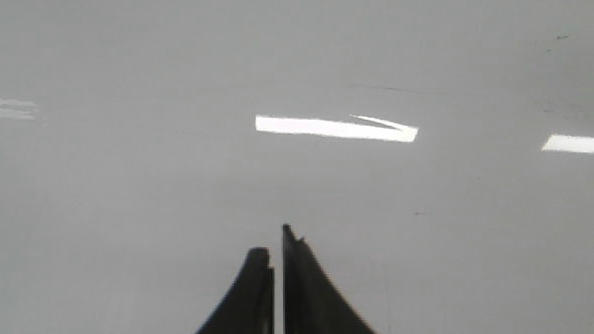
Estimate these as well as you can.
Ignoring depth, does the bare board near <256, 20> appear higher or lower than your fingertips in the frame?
higher

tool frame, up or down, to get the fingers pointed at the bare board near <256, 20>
up

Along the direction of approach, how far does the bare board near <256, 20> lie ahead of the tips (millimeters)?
314 millimeters

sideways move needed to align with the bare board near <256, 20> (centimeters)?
1.8 centimeters left

